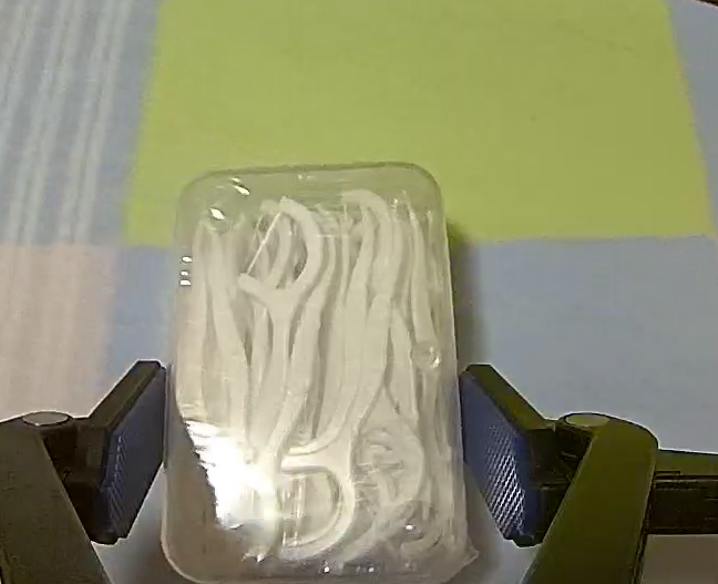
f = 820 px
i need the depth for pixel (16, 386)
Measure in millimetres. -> About 187 millimetres
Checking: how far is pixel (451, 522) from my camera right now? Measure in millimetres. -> About 128 millimetres
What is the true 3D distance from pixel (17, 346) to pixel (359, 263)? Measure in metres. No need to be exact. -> About 0.10 metres
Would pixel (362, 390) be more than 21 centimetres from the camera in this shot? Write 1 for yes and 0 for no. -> 0
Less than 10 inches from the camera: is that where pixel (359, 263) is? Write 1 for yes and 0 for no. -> 1
